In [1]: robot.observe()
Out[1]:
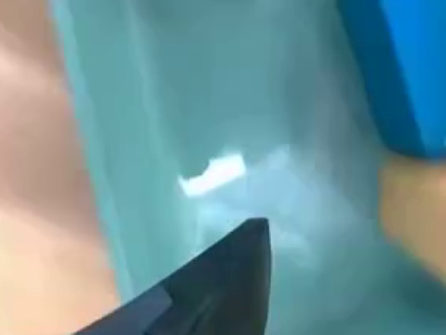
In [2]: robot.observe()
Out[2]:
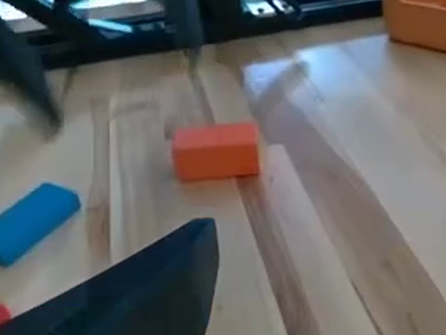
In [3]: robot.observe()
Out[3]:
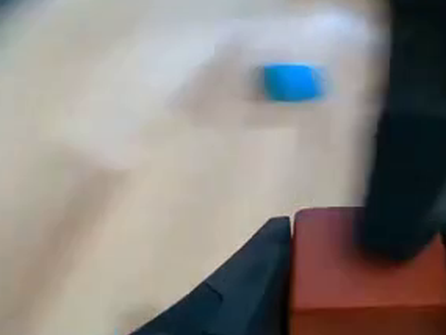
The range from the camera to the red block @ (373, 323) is 0.081 metres.
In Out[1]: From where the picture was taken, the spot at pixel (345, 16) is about 0.170 metres away.
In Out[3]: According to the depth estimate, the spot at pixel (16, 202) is 0.269 metres from the camera.
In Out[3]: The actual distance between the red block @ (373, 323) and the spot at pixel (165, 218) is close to 0.247 metres.
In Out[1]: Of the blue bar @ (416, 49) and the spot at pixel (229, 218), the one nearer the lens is the blue bar @ (416, 49).
